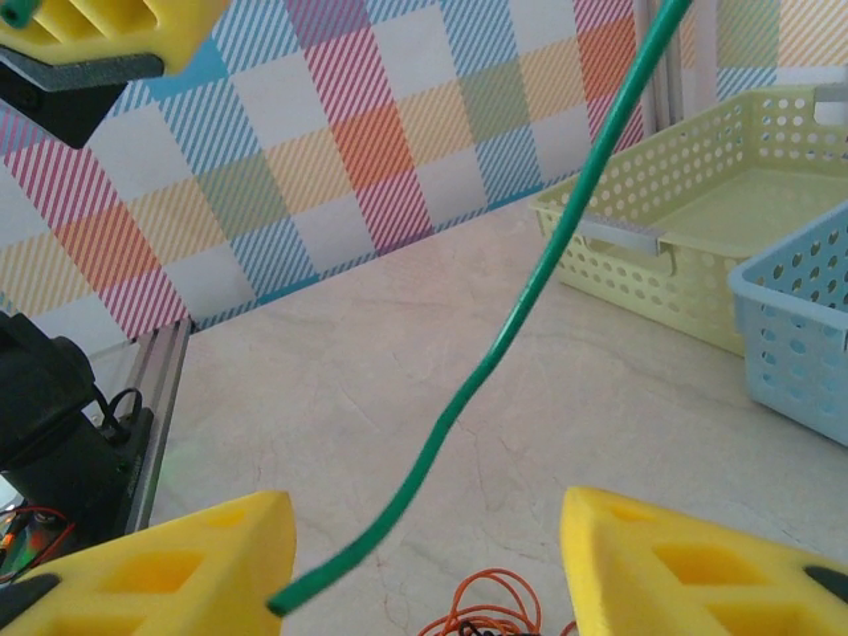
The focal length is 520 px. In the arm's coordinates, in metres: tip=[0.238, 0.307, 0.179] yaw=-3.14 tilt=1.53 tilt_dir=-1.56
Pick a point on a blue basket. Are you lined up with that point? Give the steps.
Blue basket: at (790, 383)
Where the gripper would land if lowered vertically: below the image
Gap right in the image ≈ 0.159 m
Gap up in the image ≈ 0.152 m
Image right, in the arm's axes = (cos(yaw), sin(yaw)) = (cos(-3.14), sin(-3.14)) = (-1.000, -0.002)
Image up, in the arm's axes = (-sin(yaw), cos(yaw)) = (0.002, -1.000)
Move = gap right × image right + gap up × image up = 0.159 × (-1.000, -0.002) + 0.152 × (0.002, -1.000) = (-0.159, -0.152) m
New position = tip + move = (0.238, 0.307) + (-0.159, -0.152) = (0.079, 0.155) m
Distance to move = √((-0.159)² + (-0.152)²) = 0.220 m
Lined up (within 0.02 m)? 0.220 ≥ 0.02, so no
